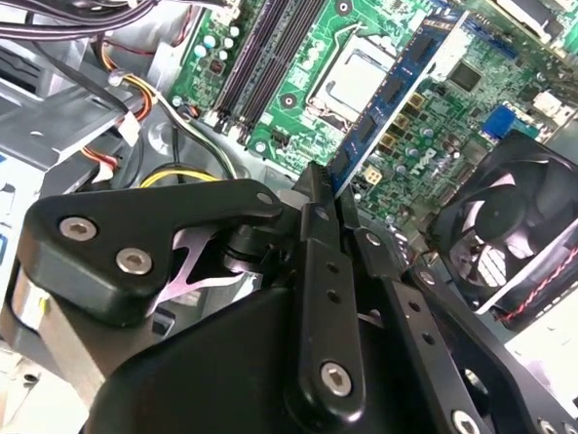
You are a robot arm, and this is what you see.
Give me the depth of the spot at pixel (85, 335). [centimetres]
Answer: The z-distance from the camera to the spot at pixel (85, 335) is 6.8 centimetres.
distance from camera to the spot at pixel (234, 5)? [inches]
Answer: In camera coordinates, the spot at pixel (234, 5) has a depth of 9.6 inches.
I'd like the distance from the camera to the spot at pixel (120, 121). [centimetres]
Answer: Measured from the camera, the spot at pixel (120, 121) is 23.6 centimetres away.
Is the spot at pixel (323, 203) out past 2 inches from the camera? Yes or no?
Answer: Yes.
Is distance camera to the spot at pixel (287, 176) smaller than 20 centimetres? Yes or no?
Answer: No.
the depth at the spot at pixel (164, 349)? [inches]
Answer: From the viewpoint of this photo, the spot at pixel (164, 349) is 2.5 inches away.
